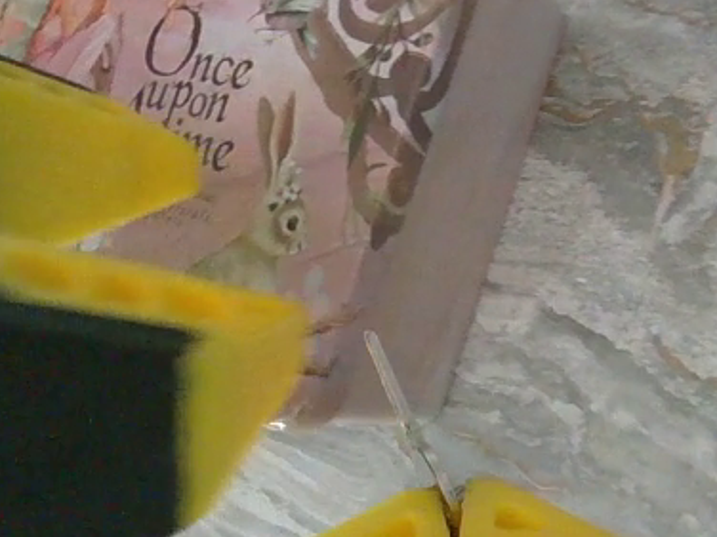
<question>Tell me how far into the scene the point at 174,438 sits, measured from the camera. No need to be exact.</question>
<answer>12 centimeters</answer>
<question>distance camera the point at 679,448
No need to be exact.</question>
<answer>23 centimeters</answer>
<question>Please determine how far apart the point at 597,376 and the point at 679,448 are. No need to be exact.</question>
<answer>4 centimeters</answer>
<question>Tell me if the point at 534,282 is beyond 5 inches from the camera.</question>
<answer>yep</answer>
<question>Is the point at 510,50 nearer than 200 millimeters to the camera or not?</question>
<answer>nope</answer>
